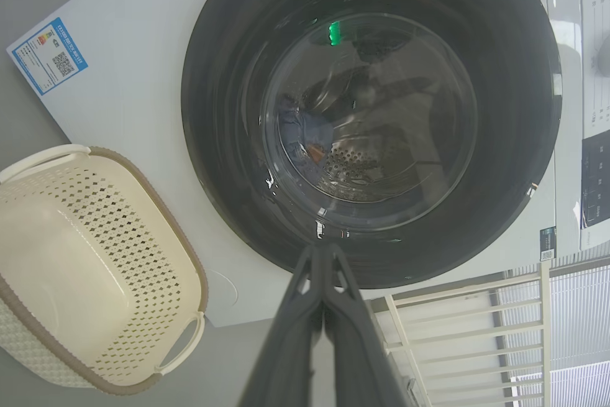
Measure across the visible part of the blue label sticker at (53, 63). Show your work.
Actual span ≈ 6.5 cm
Opposite edges: (34, 34), (64, 81)
Apparent span = √((64 - 34)² + (81 - 34)²) = 56 px
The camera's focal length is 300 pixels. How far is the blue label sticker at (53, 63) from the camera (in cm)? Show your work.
Depth = focal length · actual span / apparent span = 300 · 6.5 / 56 = 34.8 cm
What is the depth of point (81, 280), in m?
0.419
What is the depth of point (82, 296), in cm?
41.4
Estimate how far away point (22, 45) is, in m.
0.371
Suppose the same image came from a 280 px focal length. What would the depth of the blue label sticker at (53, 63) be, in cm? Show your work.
Depth = focal length · actual span / apparent span = 280 · 6.5 / 56 = 32.5 cm
